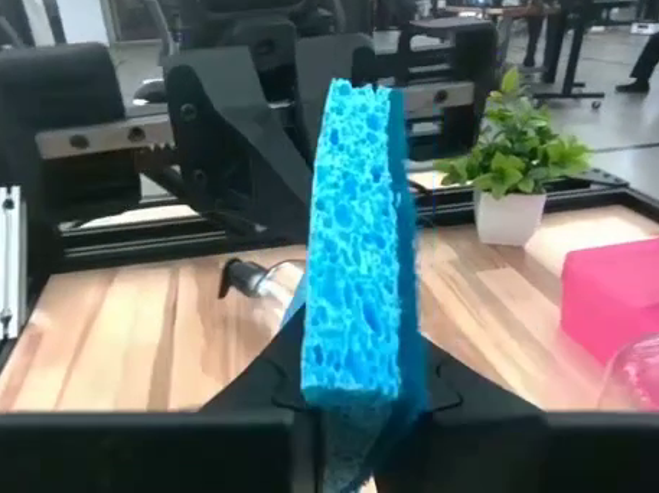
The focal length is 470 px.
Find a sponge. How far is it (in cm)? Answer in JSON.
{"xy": [362, 385], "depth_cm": 5.5}
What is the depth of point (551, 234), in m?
0.56
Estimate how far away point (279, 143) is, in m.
0.16
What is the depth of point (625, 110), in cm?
393.2
